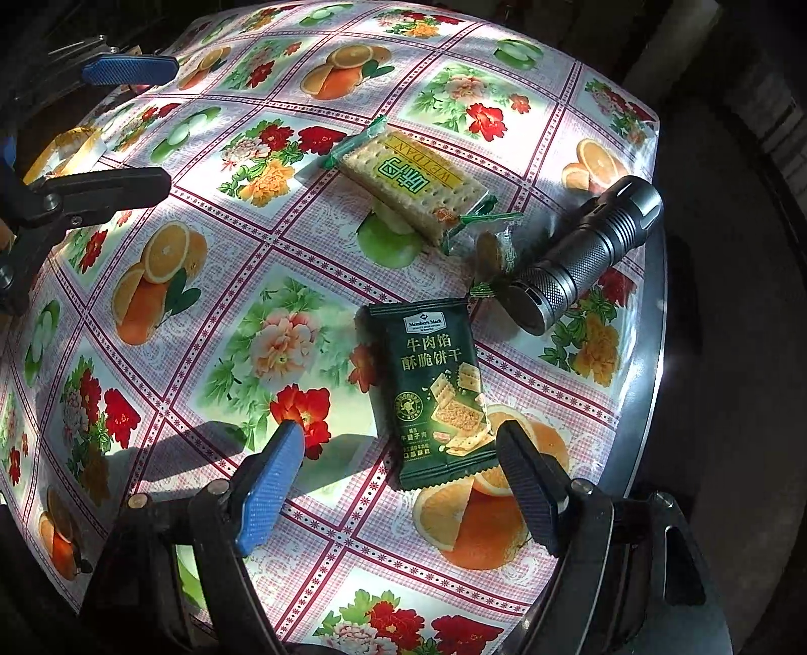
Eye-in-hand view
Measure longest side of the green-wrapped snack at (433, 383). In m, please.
Measured end to end, the green-wrapped snack at (433, 383) is approximately 0.091 m.

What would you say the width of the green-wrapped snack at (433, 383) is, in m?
For the green-wrapped snack at (433, 383), the width is 0.046 m.

